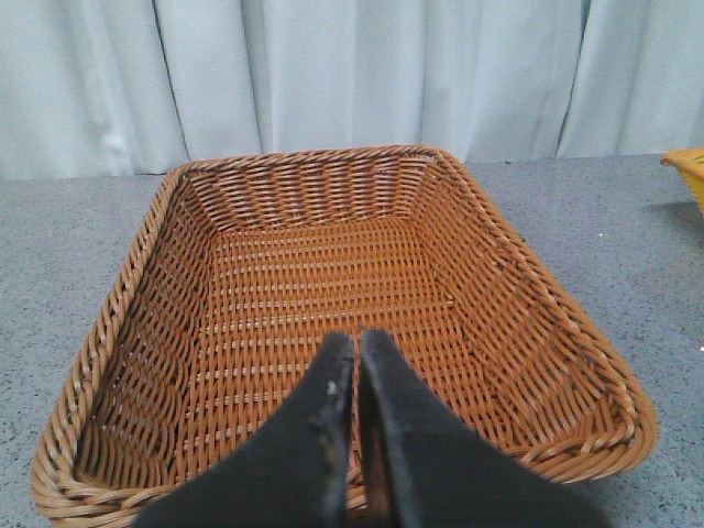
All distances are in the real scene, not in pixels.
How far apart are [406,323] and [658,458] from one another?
153 millimetres

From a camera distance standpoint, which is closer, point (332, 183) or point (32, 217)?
point (332, 183)

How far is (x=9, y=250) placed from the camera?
475mm

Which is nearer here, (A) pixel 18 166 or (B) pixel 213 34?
(B) pixel 213 34

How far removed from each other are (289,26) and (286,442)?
54.4cm

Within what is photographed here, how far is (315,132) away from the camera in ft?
2.017

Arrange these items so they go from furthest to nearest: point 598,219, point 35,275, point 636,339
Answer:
point 598,219
point 35,275
point 636,339

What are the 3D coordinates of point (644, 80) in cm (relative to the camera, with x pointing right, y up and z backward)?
(33.8, 18.7, -63.5)

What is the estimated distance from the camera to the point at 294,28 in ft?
1.813

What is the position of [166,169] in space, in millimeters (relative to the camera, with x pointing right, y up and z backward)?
(-212, 82, -620)

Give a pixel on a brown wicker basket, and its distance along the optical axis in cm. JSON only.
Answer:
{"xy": [363, 297], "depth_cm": 38.1}

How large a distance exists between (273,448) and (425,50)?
575 mm

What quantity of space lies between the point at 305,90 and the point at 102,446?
44.0cm

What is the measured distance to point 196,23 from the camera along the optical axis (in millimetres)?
536

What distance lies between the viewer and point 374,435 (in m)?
0.084

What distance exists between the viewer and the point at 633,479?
268 mm

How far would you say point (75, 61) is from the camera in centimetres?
55.5

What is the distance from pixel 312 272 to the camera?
412mm
